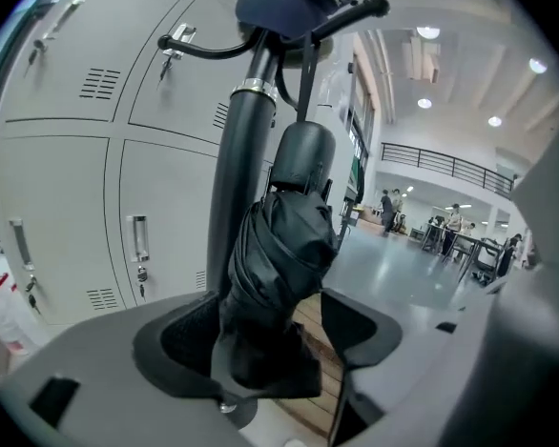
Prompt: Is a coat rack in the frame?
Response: yes

